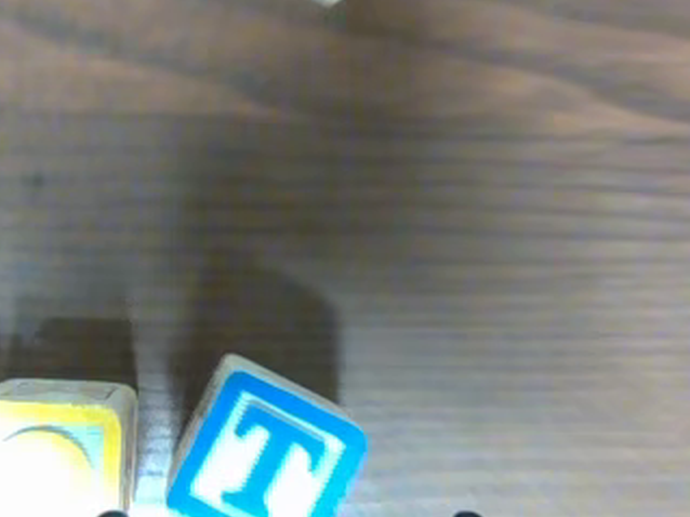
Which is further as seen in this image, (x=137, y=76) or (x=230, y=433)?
(x=137, y=76)

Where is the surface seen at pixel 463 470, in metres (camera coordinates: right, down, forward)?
(0.029, 0.052, 0.171)

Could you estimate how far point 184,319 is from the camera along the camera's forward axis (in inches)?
6.25

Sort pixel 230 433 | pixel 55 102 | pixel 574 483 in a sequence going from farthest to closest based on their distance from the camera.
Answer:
pixel 574 483, pixel 55 102, pixel 230 433

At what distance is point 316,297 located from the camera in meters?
0.17

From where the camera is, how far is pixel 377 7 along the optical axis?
6.72 inches

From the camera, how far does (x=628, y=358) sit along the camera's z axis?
0.592ft

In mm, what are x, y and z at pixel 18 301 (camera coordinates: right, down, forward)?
(-73, 10, 151)

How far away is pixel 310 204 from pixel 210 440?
0.202 ft

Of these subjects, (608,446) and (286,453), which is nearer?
(286,453)

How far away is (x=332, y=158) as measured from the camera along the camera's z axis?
167mm

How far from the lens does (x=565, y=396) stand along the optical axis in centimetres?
17.7

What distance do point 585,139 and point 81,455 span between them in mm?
137

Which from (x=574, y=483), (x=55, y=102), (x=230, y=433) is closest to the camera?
(x=230, y=433)

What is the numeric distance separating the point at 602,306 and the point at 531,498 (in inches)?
2.00

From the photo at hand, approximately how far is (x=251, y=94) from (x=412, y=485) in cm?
10.0

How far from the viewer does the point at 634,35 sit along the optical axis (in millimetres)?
184

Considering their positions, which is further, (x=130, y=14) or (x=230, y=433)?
(x=130, y=14)

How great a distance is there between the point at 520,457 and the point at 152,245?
102mm

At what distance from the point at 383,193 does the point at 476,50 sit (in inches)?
1.63

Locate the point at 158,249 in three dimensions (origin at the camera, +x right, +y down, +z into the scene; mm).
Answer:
(-43, -2, 158)

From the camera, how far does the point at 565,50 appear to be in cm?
18.0

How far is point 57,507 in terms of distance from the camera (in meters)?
0.12
